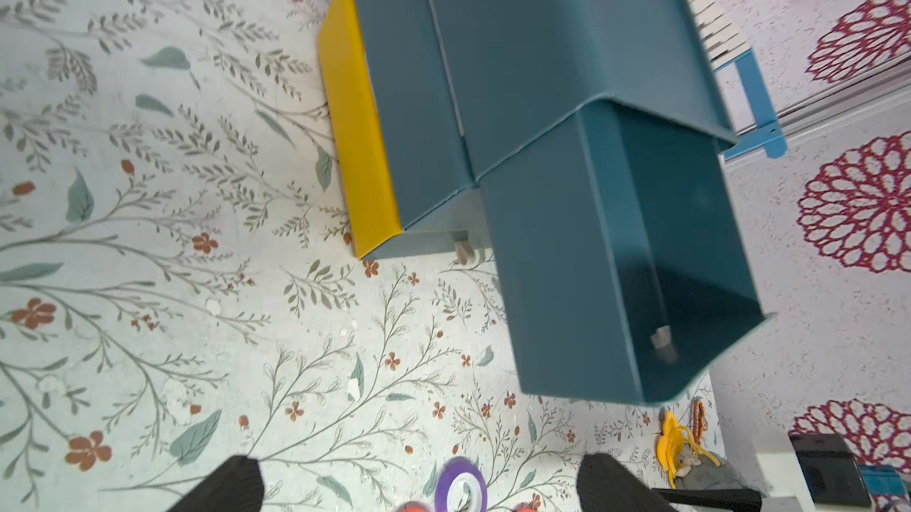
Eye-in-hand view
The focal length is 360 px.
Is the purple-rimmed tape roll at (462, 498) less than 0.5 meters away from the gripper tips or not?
yes
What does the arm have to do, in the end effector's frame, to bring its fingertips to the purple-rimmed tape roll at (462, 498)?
0.030 meters to the right, 0.220 meters down, 0.133 meters forward
